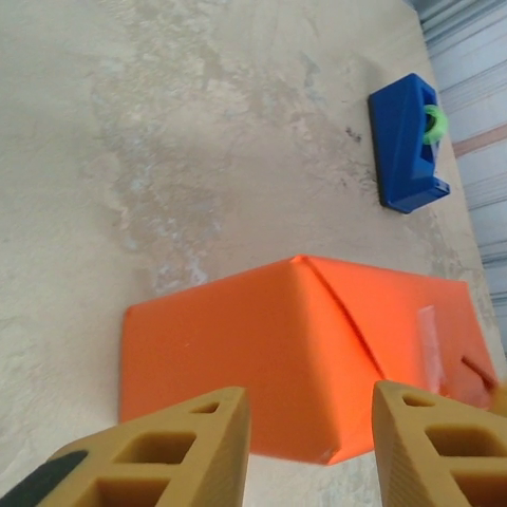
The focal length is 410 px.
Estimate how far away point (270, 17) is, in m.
0.411
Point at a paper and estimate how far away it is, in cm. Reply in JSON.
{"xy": [287, 349], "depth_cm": 14.6}
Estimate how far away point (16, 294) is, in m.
0.206
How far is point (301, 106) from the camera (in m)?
0.418
